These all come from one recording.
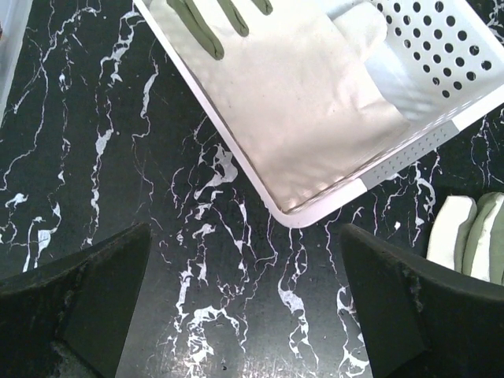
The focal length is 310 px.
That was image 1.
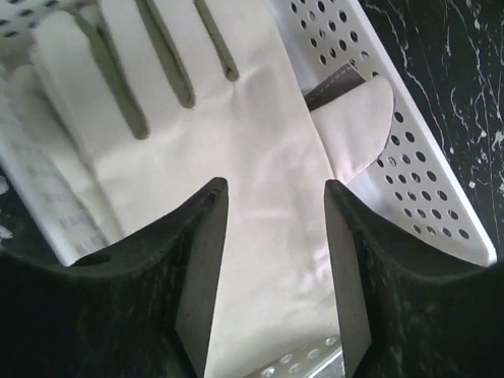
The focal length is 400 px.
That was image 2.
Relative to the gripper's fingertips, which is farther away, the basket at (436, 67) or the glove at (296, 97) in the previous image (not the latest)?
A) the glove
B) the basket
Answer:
B) the basket
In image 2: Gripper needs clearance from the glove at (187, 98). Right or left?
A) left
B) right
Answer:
B) right
